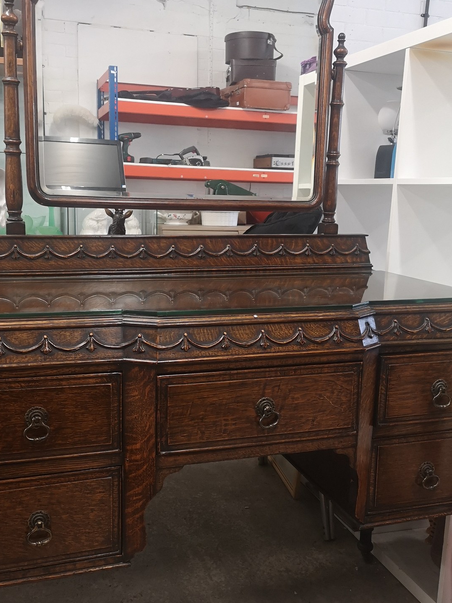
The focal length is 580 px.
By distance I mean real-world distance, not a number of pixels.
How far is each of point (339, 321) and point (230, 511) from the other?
1243 millimetres

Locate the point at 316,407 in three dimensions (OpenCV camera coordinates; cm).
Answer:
(18, 21, 115)

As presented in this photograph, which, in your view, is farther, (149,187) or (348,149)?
(348,149)

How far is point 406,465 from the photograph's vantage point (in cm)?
126

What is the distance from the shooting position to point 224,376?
1.07 m

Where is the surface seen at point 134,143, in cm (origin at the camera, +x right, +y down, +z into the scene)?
(-24, -40, 148)

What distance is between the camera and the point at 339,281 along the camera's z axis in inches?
57.9

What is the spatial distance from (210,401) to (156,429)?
111 mm

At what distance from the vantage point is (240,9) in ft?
5.13

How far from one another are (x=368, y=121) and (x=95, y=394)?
155cm

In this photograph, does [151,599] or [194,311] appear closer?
[194,311]

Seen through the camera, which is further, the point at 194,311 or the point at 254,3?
the point at 254,3

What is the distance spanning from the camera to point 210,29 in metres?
1.54

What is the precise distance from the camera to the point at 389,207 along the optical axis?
2129 mm

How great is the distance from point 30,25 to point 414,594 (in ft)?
6.06

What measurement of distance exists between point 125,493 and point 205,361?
28 cm

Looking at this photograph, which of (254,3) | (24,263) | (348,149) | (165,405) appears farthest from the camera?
(348,149)

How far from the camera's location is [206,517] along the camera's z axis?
6.84 feet

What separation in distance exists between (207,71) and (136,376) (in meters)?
0.92

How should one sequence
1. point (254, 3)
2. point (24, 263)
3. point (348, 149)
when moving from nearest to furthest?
point (24, 263)
point (254, 3)
point (348, 149)

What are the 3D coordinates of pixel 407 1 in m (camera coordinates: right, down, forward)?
(1.03, -1.71, 3.38)

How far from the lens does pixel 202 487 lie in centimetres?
229

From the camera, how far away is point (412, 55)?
174 centimetres
